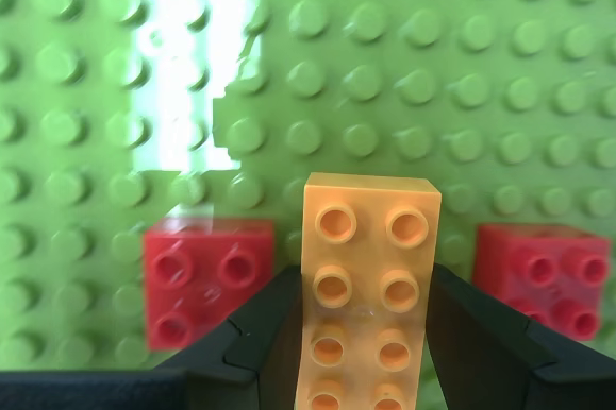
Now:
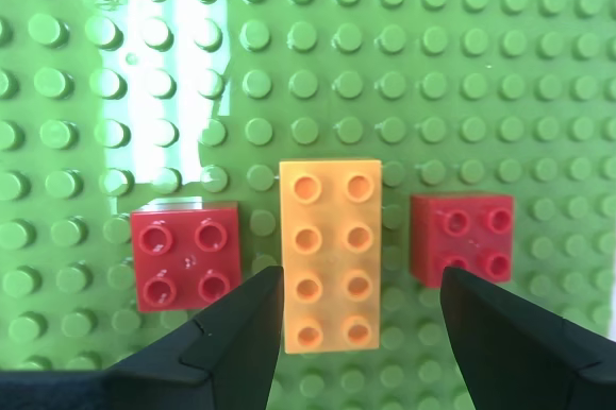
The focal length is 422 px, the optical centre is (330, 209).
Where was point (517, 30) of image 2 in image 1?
out of view
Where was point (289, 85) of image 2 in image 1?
[346, 83]
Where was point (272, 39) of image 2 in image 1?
[330, 25]
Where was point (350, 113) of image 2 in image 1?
[417, 122]
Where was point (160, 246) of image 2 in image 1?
[176, 277]
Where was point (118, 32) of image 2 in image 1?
[142, 5]
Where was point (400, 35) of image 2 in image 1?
[488, 29]
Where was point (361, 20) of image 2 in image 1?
[440, 7]
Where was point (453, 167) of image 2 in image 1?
[533, 194]
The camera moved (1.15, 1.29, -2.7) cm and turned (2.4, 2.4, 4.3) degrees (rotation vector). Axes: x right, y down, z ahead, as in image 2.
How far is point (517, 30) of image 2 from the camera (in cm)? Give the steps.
In image 1: out of view, so can't triangulate
Depth by eye ≈ 16.2 cm
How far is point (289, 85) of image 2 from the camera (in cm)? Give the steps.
In image 1: (346, 83)
Lens distortion: small
Without the rotation = (346, 83) rotated by (-2.4, -2.4, -4.3) degrees = (320, 102)
Disparity in x = 320 - 289 = 31 px
Pixels from centre = 320 - 330 = -10 px
Depth = (focal length * move right - pixels from centre * move ahead) / disparity = (422 * 1.15 - (-10) * (-2.7)) / 31 = (485.3 - 27) / 31 = 458.3 / 31 = 14.8 cm
